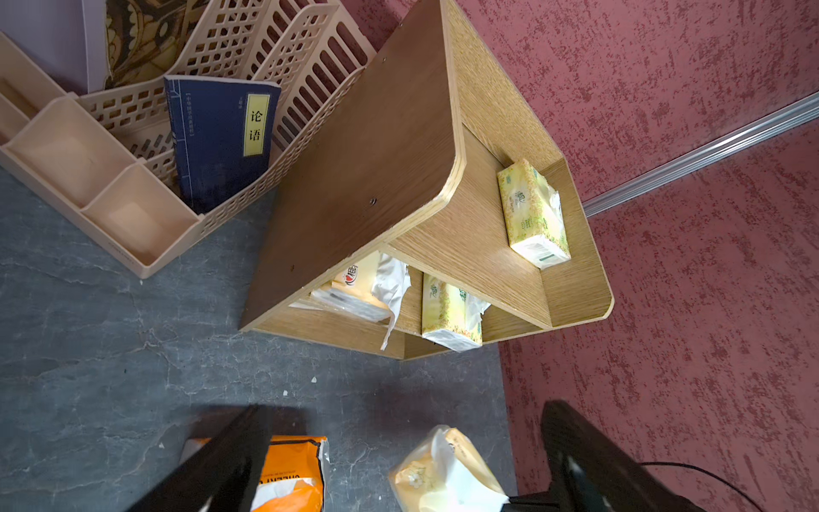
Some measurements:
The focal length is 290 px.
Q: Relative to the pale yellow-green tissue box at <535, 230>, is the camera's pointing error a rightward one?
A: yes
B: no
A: B
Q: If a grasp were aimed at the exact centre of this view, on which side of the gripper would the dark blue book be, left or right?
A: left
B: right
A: A
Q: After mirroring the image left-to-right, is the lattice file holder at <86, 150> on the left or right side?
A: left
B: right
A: B
